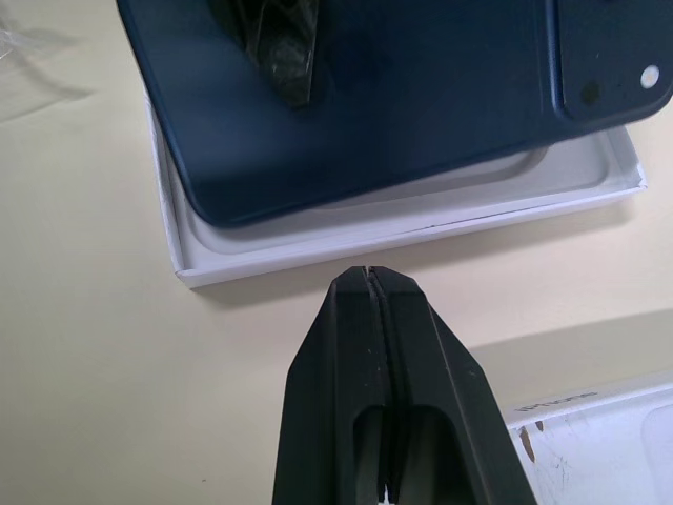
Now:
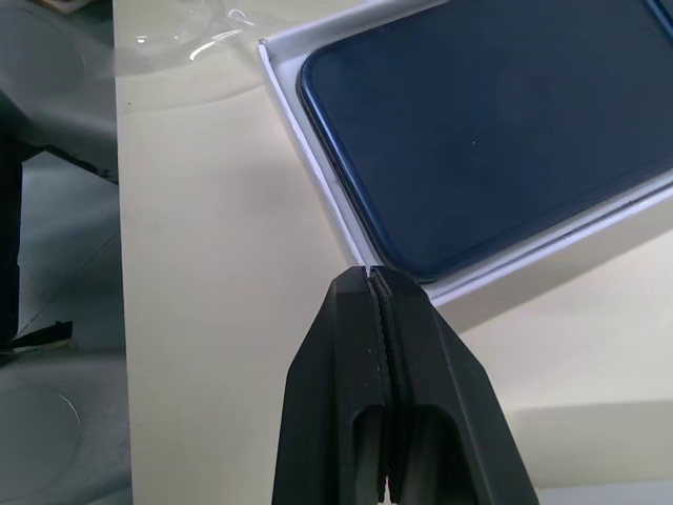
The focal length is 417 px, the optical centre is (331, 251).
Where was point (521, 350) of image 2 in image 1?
hidden
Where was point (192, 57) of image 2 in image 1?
out of view
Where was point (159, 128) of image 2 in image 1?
out of view
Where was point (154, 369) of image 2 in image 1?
out of view
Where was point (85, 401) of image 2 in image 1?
out of view
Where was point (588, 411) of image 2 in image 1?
hidden
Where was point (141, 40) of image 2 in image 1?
out of view
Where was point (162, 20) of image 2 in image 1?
out of view
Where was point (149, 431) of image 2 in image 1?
out of view
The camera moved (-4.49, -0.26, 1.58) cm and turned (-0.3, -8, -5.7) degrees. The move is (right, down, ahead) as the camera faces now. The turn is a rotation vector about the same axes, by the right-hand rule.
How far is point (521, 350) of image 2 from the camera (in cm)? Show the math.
In image 1: hidden, so can't triangulate
Depth: about 12.0 cm
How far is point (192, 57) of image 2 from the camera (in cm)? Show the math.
In image 1: out of view, so can't triangulate
Depth: about 14.5 cm
